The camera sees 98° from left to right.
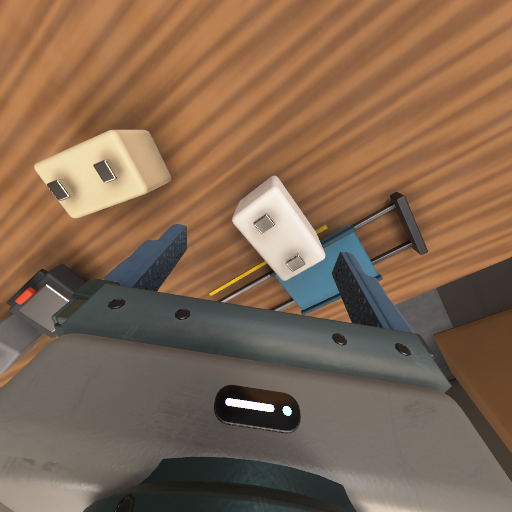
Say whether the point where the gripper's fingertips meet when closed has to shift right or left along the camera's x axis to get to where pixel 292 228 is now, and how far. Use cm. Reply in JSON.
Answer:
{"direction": "right", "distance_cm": 3.3}

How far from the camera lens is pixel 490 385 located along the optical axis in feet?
3.610

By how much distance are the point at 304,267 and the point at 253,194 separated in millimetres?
101

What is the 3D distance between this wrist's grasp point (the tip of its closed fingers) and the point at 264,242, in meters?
0.076

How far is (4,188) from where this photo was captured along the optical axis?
0.990 ft

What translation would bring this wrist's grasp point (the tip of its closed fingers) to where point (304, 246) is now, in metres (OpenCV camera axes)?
(0.048, -0.006, 0.075)

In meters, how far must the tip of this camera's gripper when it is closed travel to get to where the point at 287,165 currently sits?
0.149

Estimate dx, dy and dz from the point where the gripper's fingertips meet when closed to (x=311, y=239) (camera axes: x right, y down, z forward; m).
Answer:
(0.055, -0.013, 0.071)

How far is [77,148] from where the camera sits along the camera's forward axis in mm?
205

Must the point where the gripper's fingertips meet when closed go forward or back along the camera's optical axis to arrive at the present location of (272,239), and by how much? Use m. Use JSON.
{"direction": "forward", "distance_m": 0.073}

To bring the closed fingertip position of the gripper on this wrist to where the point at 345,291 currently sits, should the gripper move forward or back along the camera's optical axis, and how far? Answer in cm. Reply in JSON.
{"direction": "back", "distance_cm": 2.5}

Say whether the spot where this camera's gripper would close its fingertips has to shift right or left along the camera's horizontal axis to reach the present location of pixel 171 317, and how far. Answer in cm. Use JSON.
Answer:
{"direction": "left", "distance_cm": 3.0}

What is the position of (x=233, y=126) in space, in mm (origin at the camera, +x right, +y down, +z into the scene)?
(-25, -145, 248)

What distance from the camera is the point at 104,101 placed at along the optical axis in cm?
24.4

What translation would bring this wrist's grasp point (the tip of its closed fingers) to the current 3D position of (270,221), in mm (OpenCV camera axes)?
(10, -29, 52)

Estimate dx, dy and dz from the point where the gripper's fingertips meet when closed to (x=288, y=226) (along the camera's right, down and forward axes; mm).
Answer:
(29, -26, 65)

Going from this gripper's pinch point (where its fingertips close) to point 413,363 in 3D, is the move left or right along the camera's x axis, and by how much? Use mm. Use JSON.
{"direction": "right", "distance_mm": 43}

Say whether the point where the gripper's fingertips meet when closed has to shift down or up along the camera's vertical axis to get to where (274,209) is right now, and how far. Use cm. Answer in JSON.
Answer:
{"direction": "up", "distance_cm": 4.2}

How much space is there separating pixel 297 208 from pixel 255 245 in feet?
0.225

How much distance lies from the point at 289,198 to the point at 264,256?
0.070 metres
